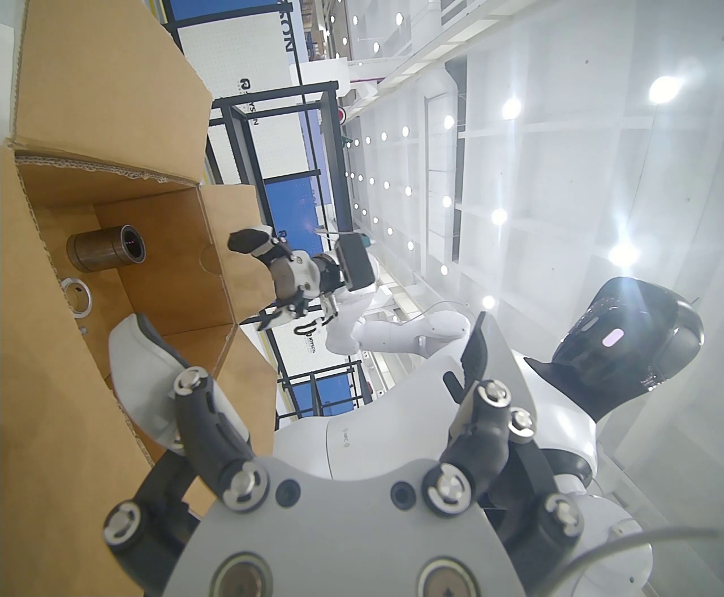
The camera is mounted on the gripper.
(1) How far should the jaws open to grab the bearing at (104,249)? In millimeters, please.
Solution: 50 mm
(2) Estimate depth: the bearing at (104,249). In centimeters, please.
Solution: 32.1 cm
